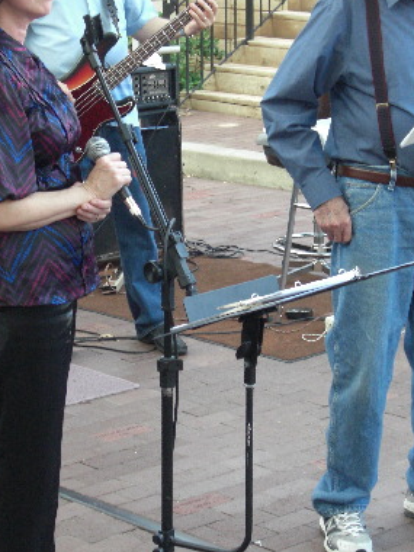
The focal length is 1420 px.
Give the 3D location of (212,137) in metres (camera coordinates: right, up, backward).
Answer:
(0.05, 1.16, -11.90)

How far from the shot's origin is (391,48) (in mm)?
4256

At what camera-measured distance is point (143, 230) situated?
6.69 metres

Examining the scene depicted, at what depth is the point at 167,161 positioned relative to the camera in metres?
8.10

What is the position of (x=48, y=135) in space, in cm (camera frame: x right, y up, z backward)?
(-39, 34, -349)

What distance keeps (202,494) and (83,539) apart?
0.54 m

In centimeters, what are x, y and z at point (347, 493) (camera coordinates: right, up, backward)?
(45, -69, -455)

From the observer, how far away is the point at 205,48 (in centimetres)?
1372

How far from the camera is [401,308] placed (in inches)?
176

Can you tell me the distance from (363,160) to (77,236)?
1127 mm

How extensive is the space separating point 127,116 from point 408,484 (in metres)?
2.32

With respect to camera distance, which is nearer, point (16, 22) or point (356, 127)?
point (16, 22)

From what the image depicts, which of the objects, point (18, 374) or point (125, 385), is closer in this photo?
point (18, 374)

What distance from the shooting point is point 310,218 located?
949 centimetres

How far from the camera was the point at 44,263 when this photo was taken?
3504 millimetres

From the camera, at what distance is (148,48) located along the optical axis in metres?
6.25

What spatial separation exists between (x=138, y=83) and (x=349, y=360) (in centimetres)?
375

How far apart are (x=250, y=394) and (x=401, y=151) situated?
1082mm

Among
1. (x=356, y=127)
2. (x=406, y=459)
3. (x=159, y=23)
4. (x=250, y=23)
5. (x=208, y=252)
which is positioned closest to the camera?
(x=356, y=127)

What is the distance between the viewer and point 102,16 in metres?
6.31

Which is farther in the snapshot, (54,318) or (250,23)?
(250,23)

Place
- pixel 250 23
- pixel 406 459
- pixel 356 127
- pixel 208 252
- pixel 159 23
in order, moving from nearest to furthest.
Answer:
pixel 356 127, pixel 406 459, pixel 159 23, pixel 208 252, pixel 250 23

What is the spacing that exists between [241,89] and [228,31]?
1.19m
